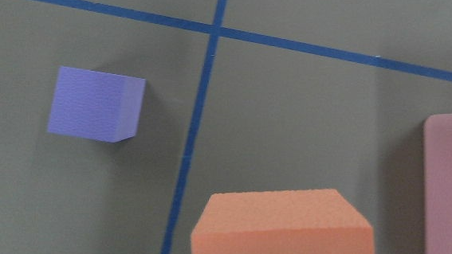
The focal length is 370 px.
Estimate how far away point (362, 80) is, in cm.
39.9
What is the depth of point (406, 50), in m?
0.401
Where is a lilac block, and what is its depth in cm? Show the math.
Pixel: (96, 106)
Edge pixels: (53, 98), (138, 112)
Size in the image = √((138 − 53)² + (112 − 98)²) = 86 px
Actual size ≈ 8.0 cm
Depth = focal length × actual size ÷ size in the image = 370 × 8.0 ÷ 86 = 34.4 cm
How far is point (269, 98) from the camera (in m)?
0.396
